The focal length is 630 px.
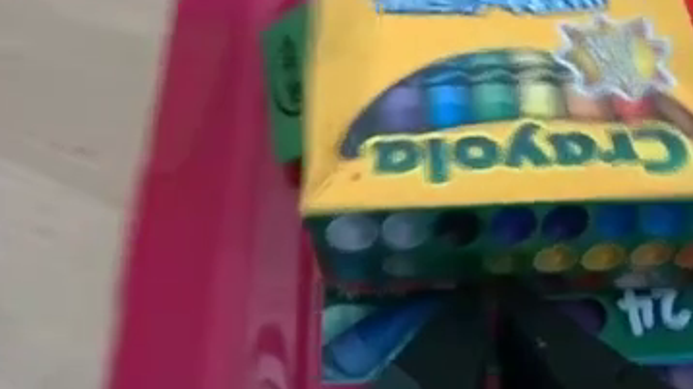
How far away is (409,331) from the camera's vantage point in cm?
10.8

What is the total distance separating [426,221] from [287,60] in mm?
71

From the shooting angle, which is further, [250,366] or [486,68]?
[250,366]

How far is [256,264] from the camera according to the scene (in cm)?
14.8

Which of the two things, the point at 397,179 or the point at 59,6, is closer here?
the point at 397,179

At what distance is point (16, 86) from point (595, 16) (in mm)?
158

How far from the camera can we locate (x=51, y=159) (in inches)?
6.87

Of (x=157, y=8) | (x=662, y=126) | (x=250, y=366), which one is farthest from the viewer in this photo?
(x=157, y=8)

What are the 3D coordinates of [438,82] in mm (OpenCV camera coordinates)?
(16, -19, 107)

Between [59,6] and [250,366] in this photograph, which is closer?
[250,366]

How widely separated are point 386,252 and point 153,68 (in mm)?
112

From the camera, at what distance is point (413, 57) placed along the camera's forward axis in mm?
110

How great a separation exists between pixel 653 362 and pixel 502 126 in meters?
0.05

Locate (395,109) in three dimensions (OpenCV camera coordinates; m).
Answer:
(0.009, -0.014, 0.105)

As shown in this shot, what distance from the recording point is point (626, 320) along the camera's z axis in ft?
0.34

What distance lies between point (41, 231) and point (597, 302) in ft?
0.43

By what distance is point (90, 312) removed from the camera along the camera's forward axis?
0.501ft

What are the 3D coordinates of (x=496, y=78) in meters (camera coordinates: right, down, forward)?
(0.026, -0.020, 0.105)

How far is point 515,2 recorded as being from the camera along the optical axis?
4.51 inches

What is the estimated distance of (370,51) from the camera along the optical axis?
11.2cm

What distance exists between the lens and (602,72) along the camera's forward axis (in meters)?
0.10

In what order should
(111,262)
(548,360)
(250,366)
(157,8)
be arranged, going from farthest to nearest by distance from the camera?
1. (157,8)
2. (111,262)
3. (250,366)
4. (548,360)
